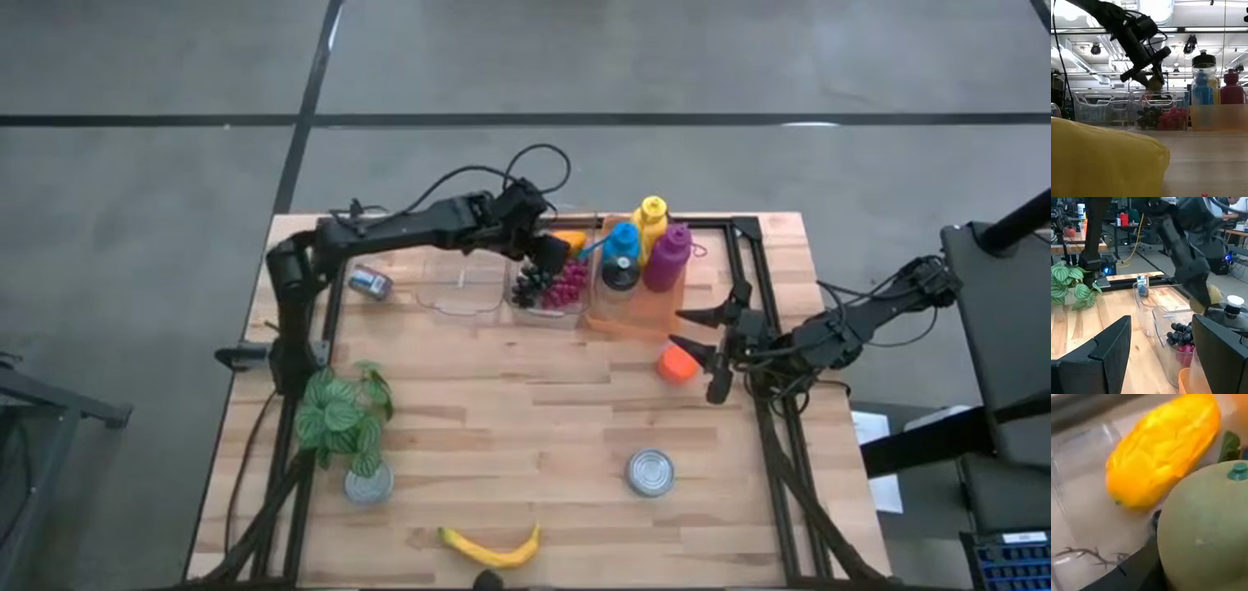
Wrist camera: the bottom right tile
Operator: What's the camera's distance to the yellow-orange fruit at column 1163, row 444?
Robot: Somewhere near 20.1 centimeters.
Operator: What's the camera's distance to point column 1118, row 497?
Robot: Somewhere near 20.5 centimeters.
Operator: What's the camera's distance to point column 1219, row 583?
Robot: Somewhere near 6.8 centimeters.
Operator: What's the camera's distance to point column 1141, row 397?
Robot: Somewhere near 26.0 centimeters.
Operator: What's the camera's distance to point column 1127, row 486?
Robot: Somewhere near 20.0 centimeters.
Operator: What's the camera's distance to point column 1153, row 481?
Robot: Somewhere near 19.8 centimeters.
